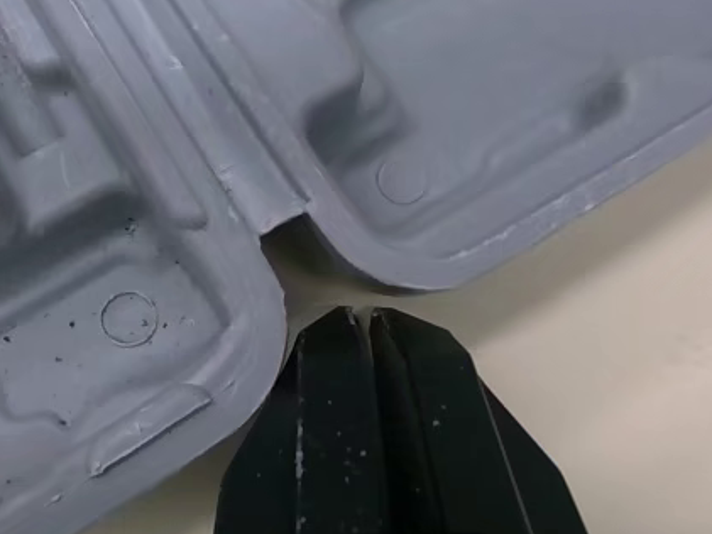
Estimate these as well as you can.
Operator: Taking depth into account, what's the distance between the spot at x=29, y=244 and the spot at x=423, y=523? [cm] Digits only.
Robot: 6.2
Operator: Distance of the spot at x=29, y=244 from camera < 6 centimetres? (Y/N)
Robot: N
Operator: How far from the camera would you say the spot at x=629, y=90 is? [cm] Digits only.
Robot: 9.6
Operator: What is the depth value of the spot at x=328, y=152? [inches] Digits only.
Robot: 3.9
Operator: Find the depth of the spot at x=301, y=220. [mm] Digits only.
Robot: 87
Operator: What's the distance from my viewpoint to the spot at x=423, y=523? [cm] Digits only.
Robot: 6.2
